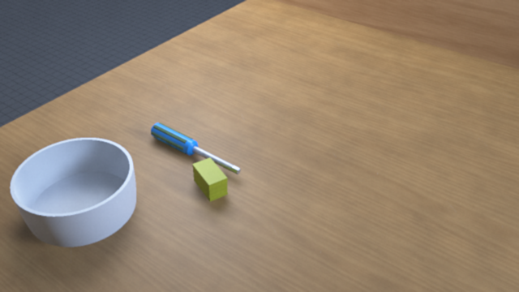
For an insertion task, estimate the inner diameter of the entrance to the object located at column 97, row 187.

0.118 meters.

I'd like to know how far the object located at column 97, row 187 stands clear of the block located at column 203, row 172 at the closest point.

0.068 meters.

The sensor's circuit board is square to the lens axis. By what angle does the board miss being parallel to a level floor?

51 degrees.

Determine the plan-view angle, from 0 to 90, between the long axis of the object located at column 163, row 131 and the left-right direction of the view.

35 degrees.

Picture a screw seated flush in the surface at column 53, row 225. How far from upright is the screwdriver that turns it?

88 degrees.

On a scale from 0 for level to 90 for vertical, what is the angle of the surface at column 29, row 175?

88 degrees.

